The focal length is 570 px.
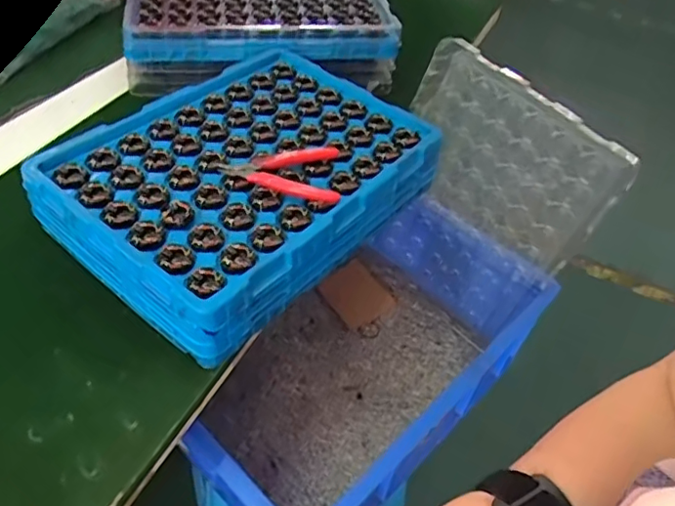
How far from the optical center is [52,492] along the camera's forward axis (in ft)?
1.398

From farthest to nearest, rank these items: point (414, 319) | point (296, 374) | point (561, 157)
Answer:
point (414, 319) → point (296, 374) → point (561, 157)

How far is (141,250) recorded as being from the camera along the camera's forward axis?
505 millimetres

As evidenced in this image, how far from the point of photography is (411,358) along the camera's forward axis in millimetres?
798

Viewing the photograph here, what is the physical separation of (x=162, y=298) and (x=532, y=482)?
1.060ft

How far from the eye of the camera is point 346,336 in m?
0.817

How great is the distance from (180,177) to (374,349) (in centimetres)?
38.1

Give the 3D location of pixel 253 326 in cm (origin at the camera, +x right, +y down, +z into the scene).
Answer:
(-7.7, 6.8, 52.4)

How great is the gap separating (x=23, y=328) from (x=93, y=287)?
0.069 metres

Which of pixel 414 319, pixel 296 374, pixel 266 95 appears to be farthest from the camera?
pixel 414 319

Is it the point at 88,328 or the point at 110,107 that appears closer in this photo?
the point at 88,328

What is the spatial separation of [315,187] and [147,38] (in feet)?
1.089

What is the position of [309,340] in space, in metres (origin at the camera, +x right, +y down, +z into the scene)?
(-0.041, 0.126, 0.820)

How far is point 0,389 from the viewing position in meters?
0.478

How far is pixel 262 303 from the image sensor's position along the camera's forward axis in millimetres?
516

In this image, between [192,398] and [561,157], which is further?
[561,157]

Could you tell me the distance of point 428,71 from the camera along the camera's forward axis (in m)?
0.708

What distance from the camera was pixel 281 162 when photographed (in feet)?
1.907

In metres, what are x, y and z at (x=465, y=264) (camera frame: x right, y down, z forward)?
(0.180, 0.016, 0.795)

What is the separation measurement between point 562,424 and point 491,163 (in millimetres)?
426

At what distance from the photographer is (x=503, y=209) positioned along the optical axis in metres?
0.713

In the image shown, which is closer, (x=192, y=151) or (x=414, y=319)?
(x=192, y=151)

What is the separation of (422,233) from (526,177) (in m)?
0.195
